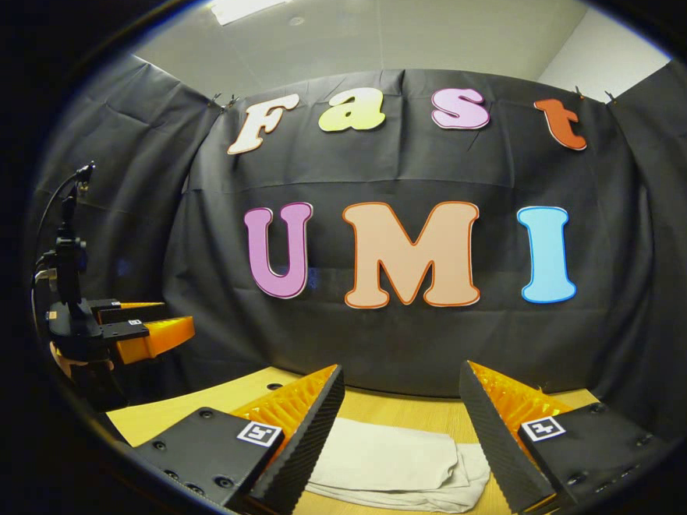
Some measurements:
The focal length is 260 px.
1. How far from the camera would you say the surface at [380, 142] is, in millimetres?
661 mm or so.
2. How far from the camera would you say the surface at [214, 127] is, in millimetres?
953 mm or so.
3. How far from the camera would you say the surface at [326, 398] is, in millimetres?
108 mm or so.
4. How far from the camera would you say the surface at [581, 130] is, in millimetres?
416 mm or so.
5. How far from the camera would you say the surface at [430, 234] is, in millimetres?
599 mm or so.
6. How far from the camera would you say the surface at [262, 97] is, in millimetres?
891 mm or so.
